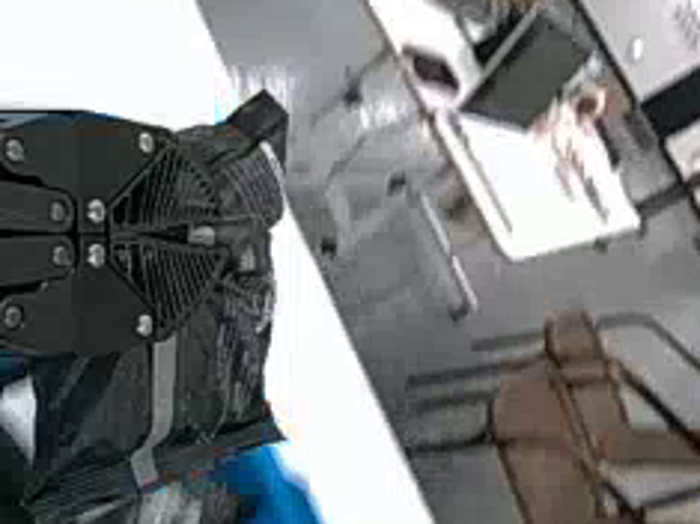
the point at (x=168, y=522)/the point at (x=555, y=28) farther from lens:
The point at (x=555, y=28)
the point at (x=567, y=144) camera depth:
164.1cm
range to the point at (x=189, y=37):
56.0cm
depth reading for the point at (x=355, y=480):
46.9cm
